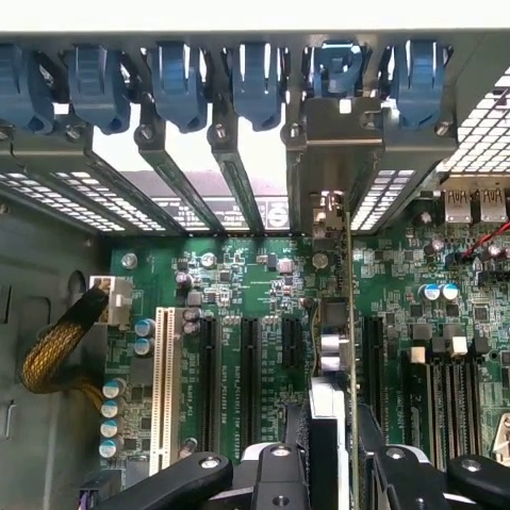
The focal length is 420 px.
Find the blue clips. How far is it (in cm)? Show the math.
Pixel: (169, 75)
Endpoints: (153, 90), (202, 82)
Apparent size = √((202 - 153)² + (90 - 82)²) = 50 px
Real size ≈ 1.2 cm
Depth = focal length · real size / apparent size = 420 · 1.2 / 50 = 10.1 cm
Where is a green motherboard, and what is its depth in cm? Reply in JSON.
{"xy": [233, 277], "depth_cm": 22.1}
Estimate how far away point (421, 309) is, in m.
0.22
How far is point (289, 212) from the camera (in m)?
0.18
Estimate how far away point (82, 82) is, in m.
0.10
